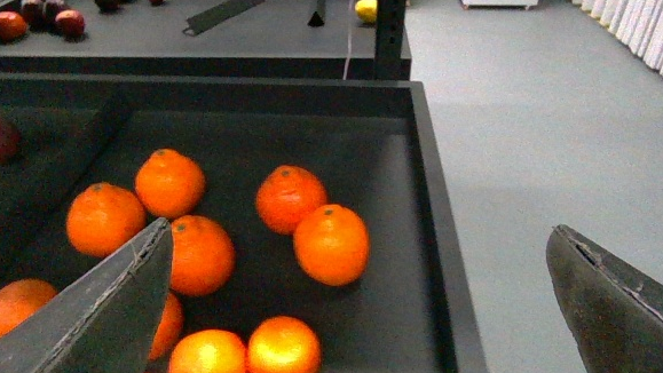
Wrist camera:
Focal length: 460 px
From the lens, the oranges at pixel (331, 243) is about 53.1 cm away.
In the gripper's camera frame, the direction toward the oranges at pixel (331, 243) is down.
